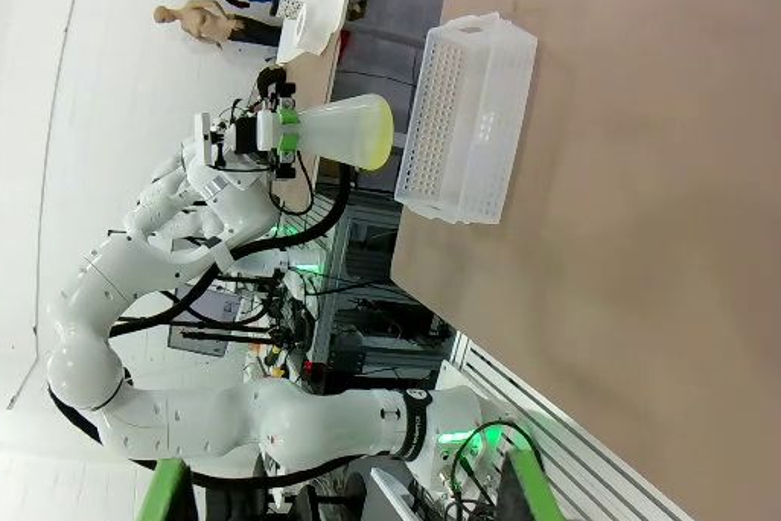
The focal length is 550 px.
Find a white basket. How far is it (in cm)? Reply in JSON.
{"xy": [481, 136], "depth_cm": 66.3}
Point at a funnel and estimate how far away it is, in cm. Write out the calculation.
Location: (349, 130)
Edges: (299, 132), (392, 132)
Span in pixels = 392 - 299 = 93 px
Real span ≈ 12.0 cm
Depth = focal length × real span / span in pixels = 550 × 12.0 / 93 = 71.0 cm
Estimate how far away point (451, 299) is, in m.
0.83
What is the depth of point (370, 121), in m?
0.67
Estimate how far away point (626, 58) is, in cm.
48.7
